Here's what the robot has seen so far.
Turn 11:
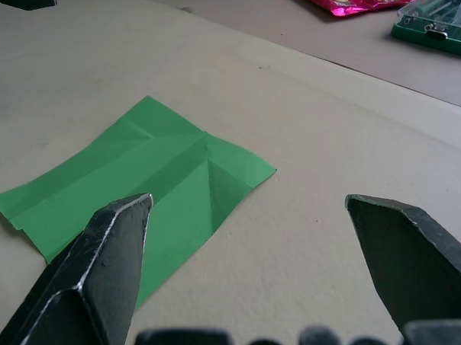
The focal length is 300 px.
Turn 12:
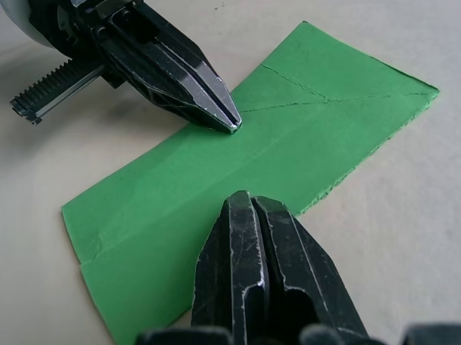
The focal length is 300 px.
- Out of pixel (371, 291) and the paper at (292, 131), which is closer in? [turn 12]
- pixel (371, 291)
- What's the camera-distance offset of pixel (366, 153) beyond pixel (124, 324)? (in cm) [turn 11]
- about 14.0 cm
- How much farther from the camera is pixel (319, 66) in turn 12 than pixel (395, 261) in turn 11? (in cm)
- 6.2 cm
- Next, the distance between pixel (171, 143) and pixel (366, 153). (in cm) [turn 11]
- about 14.6 cm
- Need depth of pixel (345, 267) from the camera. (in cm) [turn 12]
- about 9.1 cm
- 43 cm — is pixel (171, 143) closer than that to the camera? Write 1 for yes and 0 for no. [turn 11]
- 1
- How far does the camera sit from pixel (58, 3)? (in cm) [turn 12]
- about 13.0 cm
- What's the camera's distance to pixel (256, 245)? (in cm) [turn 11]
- about 17.3 cm
